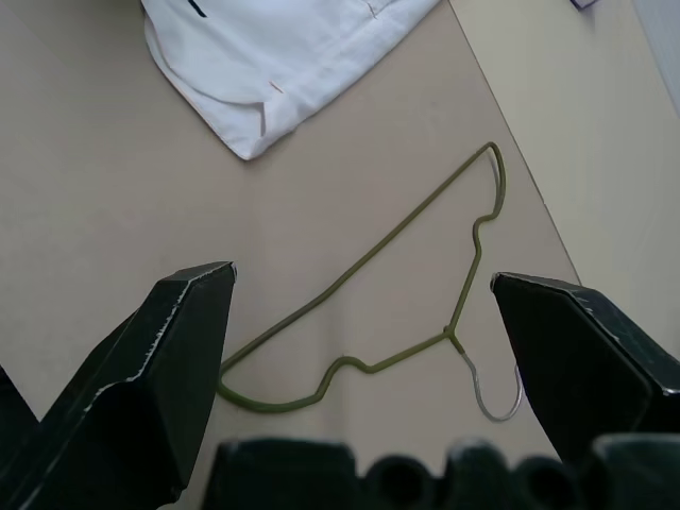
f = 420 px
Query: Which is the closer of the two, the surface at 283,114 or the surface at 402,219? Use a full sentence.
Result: Of the surface at 283,114 and the surface at 402,219, nearest the camera position is the surface at 283,114.
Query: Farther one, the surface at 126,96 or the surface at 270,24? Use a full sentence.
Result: Out of the surface at 126,96 and the surface at 270,24, the one further from the camera is the surface at 270,24.
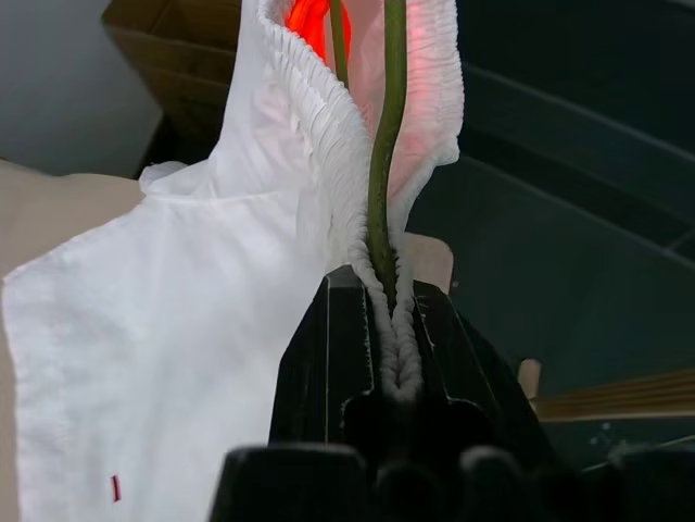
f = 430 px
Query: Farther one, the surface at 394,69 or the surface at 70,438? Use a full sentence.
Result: Out of the surface at 394,69 and the surface at 70,438, the one further from the camera is the surface at 70,438.
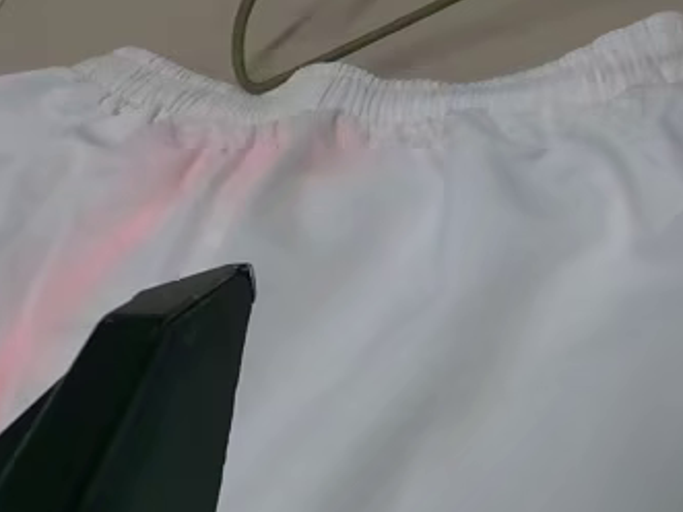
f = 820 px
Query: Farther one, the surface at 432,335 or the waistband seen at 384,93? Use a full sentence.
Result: Out of the surface at 432,335 and the waistband seen at 384,93, the one further from the camera is the waistband seen at 384,93.
